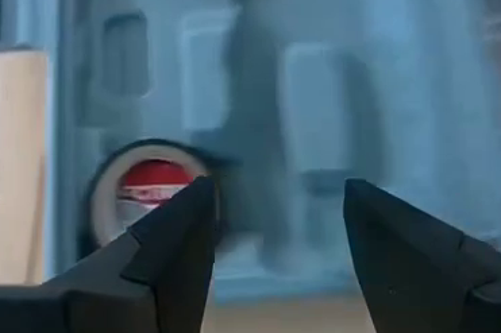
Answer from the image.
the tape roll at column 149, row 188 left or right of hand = left
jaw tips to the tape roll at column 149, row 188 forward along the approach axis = 3.0 cm
